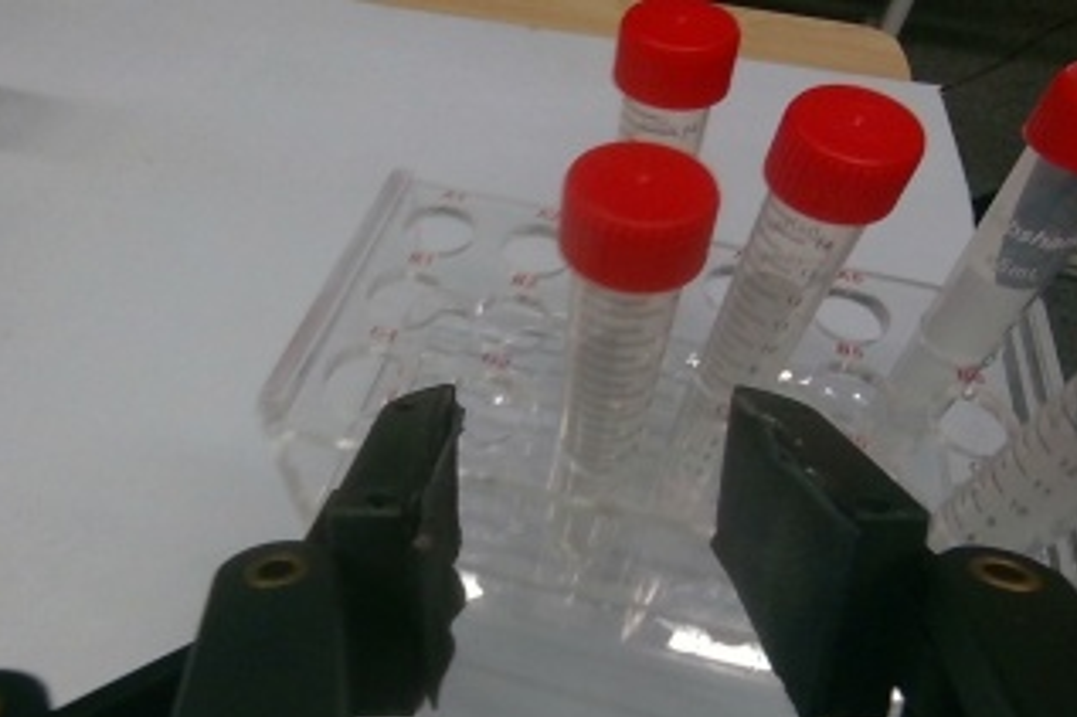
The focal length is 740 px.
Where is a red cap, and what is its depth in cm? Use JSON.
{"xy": [847, 147], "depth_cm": 10.4}
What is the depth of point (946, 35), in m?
1.64
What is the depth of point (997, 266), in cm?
14.0
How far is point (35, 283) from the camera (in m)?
0.26
